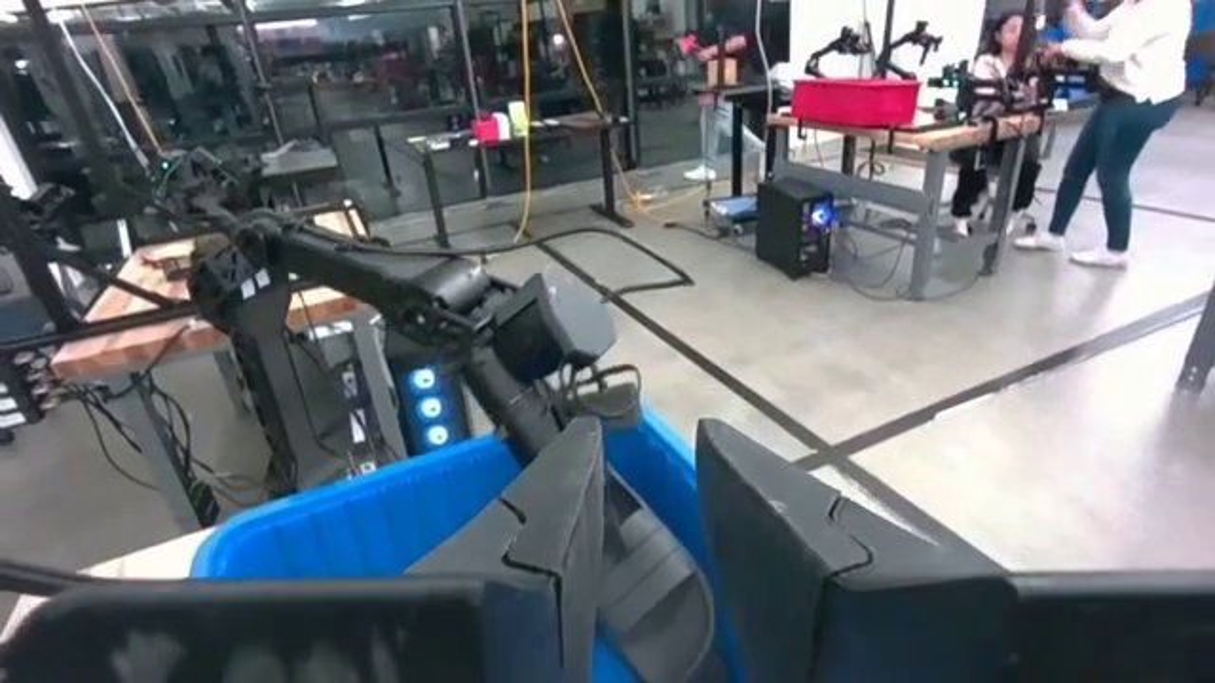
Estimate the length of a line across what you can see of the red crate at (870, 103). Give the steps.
Actual size ≈ 64.3 cm
Opposite edges: (792, 100), (915, 104)
Apparent size = √((915 − 792)² + (104 − 100)²) = 123 px
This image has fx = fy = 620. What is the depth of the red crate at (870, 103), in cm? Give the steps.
Depth = focal length × actual size ÷ apparent size = 620 × 64.3 ÷ 123 = 324.1 cm
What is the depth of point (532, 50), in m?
4.877
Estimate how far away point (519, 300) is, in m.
0.467
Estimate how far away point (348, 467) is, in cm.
73.0
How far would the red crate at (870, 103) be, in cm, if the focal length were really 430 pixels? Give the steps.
Depth = focal length × actual size ÷ apparent size = 430 × 64.3 ÷ 123 = 224.8 cm
